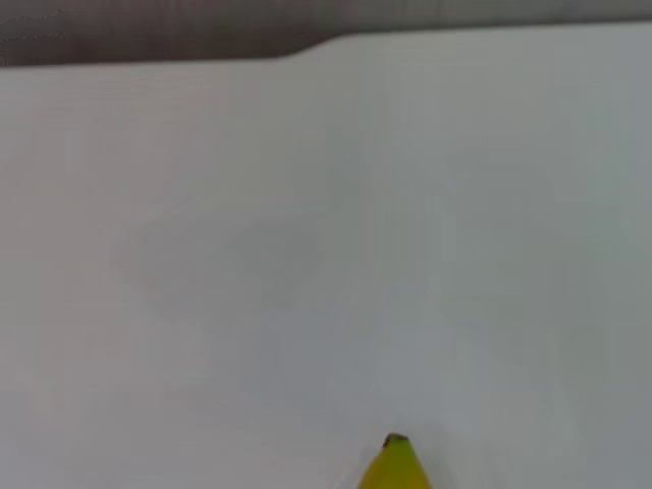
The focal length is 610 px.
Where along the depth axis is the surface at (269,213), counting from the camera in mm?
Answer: Estimated at 357 mm.
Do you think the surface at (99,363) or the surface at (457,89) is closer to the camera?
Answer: The nearer one is the surface at (99,363).
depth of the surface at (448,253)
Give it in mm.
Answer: The depth is 350 mm.
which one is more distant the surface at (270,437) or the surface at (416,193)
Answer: The surface at (416,193), it's more distant.
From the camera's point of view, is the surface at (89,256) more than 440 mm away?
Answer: Nope.
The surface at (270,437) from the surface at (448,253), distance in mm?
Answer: The distance is about 139 mm.
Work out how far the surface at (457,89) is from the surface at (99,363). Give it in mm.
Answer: Around 269 mm, point to point.
